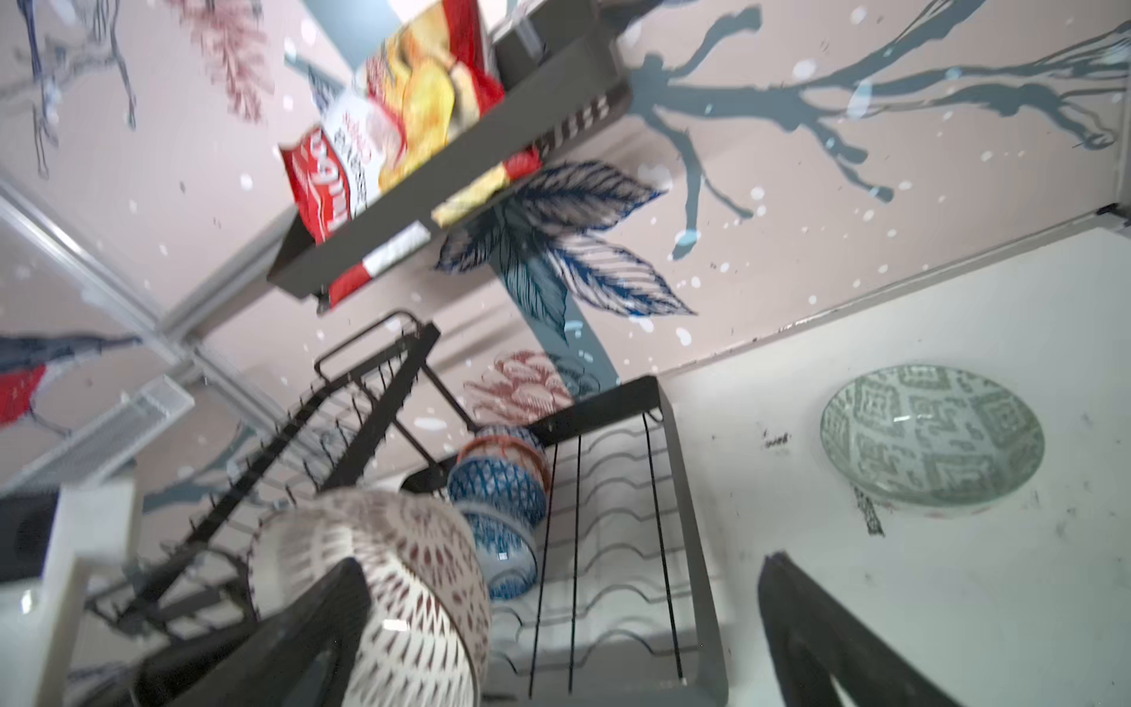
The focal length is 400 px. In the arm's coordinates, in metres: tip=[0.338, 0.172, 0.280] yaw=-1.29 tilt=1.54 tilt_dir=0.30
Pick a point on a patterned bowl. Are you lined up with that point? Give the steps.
Patterned bowl: pixel (932, 438)
Where the gripper would land if lowered straight down: below the image
Offset right in the image ~ 0.206 m
Offset up in the image ~ 0.182 m
Image right, in the arm's axes = (cos(yaw), sin(yaw)) = (cos(-1.29), sin(-1.29)) = (0.277, -0.961)
Image up, in the arm's axes = (-sin(yaw), cos(yaw)) = (0.961, 0.277)
Move = offset right * image right + offset up * image up = 0.206 * (0.277, -0.961) + 0.182 * (0.961, 0.277) = (0.232, -0.148) m
Target = tip + move = (0.338, 0.172) + (0.232, -0.148) = (0.570, 0.024) m
Length of the move = sqrt(0.232**2 + (-0.148)**2) = 0.275 m
Lined up (within 0.02 m)? 0.275 >= 0.02, so no
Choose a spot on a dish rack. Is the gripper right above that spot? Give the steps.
Dish rack: pixel (610, 634)
Where the gripper would land if lowered straight down: below the image
Offset right in the image ~ -0.092 m
Offset up in the image ~ 0.128 m
Image right, in the arm's axes = (cos(yaw), sin(yaw)) = (cos(-1.29), sin(-1.29)) = (0.277, -0.961)
Image up, in the arm's axes = (-sin(yaw), cos(yaw)) = (0.961, 0.277)
Move = offset right * image right + offset up * image up = -0.092 * (0.277, -0.961) + 0.128 * (0.961, 0.277) = (0.098, 0.124) m
Target = tip + move = (0.338, 0.172) + (0.098, 0.124) = (0.436, 0.296) m
Length of the move = sqrt(0.098**2 + 0.124**2) = 0.158 m
Lined up (within 0.02 m)? 0.158 >= 0.02, so no
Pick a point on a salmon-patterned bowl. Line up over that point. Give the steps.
Salmon-patterned bowl: pixel (422, 654)
Where the gripper would land if lowered straight down: below the image
Offset right in the image ~ -0.115 m
Offset up in the image ~ 0.042 m
Image right, in the arm's axes = (cos(yaw), sin(yaw)) = (cos(-1.29), sin(-1.29)) = (0.277, -0.961)
Image up, in the arm's axes = (-sin(yaw), cos(yaw)) = (0.961, 0.277)
Move = offset right * image right + offset up * image up = -0.115 * (0.277, -0.961) + 0.042 * (0.961, 0.277) = (0.009, 0.122) m
Target = tip + move = (0.338, 0.172) + (0.009, 0.122) = (0.347, 0.294) m
Length of the move = sqrt(0.009**2 + 0.122**2) = 0.122 m
Lined up to begin with (within 0.02 m)? 0.122 >= 0.02, so no
